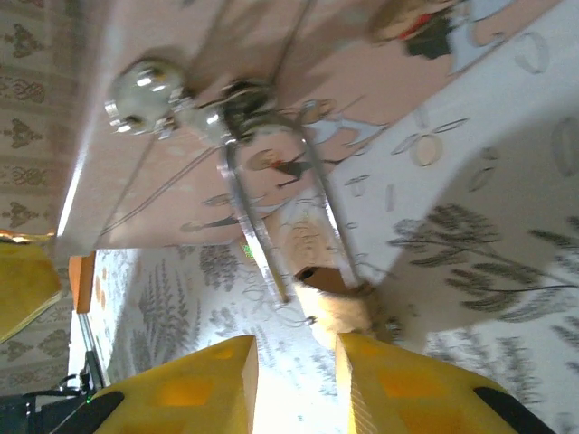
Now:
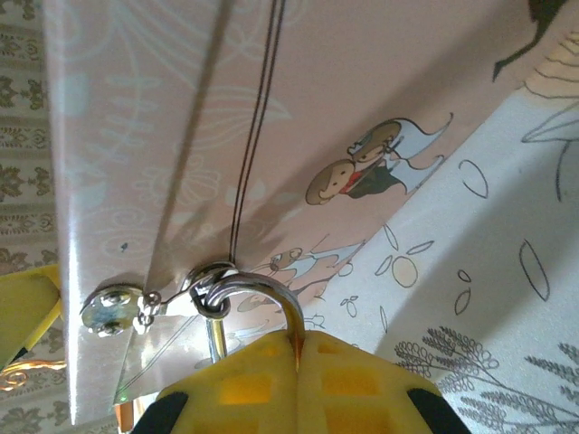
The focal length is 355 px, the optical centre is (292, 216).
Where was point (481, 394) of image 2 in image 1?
[474, 266]
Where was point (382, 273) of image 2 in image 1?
[401, 152]
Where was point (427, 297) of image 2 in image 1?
[444, 175]
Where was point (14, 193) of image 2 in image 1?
out of view
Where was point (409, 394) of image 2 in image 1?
on the gripper
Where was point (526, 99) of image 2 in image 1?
out of view
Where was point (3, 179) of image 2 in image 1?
out of view
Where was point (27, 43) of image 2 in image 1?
out of view
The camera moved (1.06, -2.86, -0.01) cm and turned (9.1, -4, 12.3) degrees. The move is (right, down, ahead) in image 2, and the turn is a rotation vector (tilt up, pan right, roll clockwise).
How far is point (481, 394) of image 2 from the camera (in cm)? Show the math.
In image 1: (474, 266)
Lens distortion: small
Without the rotation = (474, 266) rotated by (-9.1, 4, -12.3) degrees = (525, 282)
Parallax in y = 282 - 394 = -112 px
Pixels from centre = 282 - 216 = 66 px
Depth = (focal length * move down - pixels from centre * move ahead) / parallax = (355 * (-2.86) - 66 * (-0.01)) / (-112) = (-1015.3 - (-0.66)) / (-112) = -1014.64 / (-112) = 9.1 cm
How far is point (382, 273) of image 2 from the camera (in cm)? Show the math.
In image 1: (401, 152)
Lens distortion: small
Without the rotation = (401, 152) rotated by (-9.1, 4, -12.3) degrees = (416, 184)
Parallax in y = 184 - 273 = -89 px
Pixels from centre = 184 - 216 = -32 px
Depth = (focal length * move down - pixels from centre * move ahead) / parallax = (355 * (-2.86) - (-32) * (-0.01)) / (-89) = (-1015.3 - 0.32) / (-89) = -1015.62 / (-89) = 11.4 cm
